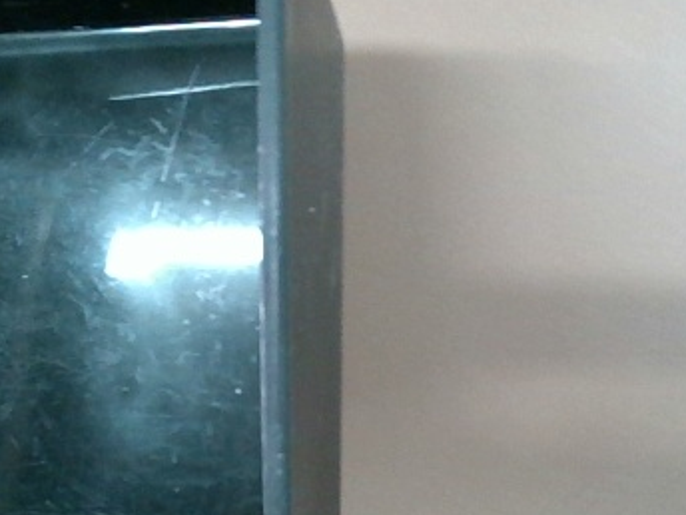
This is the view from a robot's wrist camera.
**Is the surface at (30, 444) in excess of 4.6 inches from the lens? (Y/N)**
Y

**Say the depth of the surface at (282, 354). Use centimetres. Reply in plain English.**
The distance between the lens and the surface at (282, 354) is 12.4 centimetres.

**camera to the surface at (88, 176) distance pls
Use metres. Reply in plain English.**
The surface at (88, 176) sits 0.244 metres from the camera.

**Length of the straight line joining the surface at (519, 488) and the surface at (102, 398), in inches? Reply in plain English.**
The segment joining the surface at (519, 488) and the surface at (102, 398) has a length of 5.9 inches.

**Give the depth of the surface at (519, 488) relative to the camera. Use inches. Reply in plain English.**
The z-distance from the camera to the surface at (519, 488) is 10.9 inches.

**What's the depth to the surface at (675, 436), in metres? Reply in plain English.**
The range from the camera to the surface at (675, 436) is 0.273 metres.

